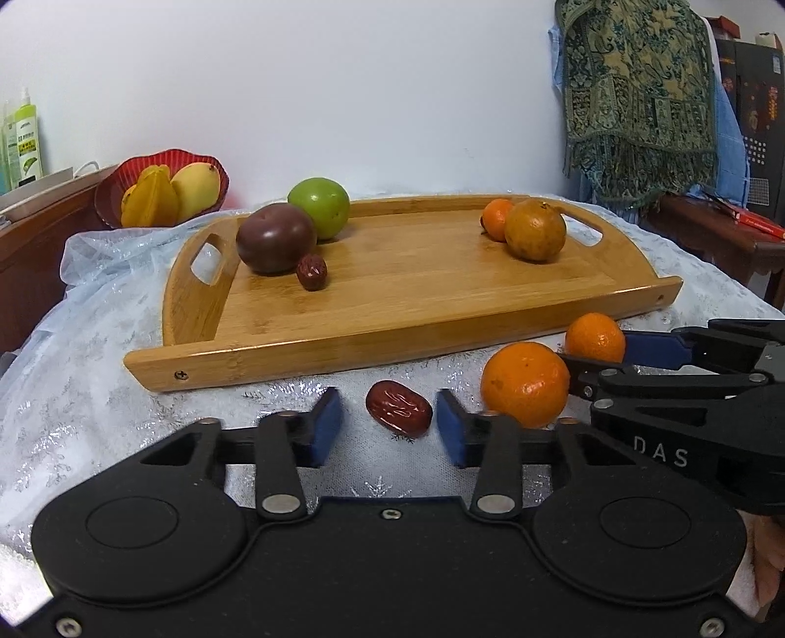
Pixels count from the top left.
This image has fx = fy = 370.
Operator: Approaching the small orange at pixel (524, 384) to sweep it apart from the green fruit at pixel (323, 198): come at it from the left or right, in camera terms?
Robot: Left
Operator: Numbering them 1 and 2 from the right in this photo, which gets number 1, the red date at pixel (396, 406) or the small orange at pixel (524, 384)?
Robot: The small orange
Operator: Would `dist(the red date) < dist(the green fruit at pixel (323, 198))` evaluate to true, with dist measured from the camera?
Robot: Yes
